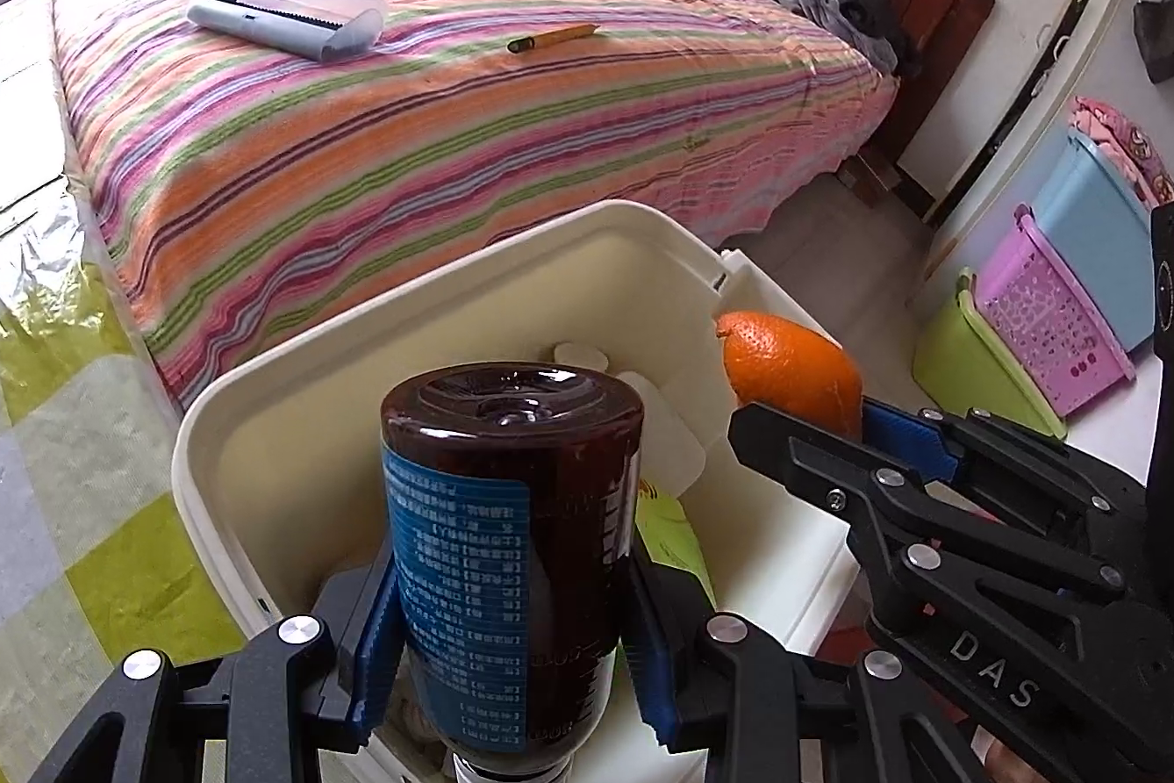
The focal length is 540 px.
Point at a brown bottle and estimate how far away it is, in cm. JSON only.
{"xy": [508, 465], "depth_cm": 8.0}
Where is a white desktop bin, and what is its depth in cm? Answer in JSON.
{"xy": [279, 497], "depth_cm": 15.9}
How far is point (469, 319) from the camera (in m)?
0.19
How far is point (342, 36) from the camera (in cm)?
25.4
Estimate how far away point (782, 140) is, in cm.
69.6
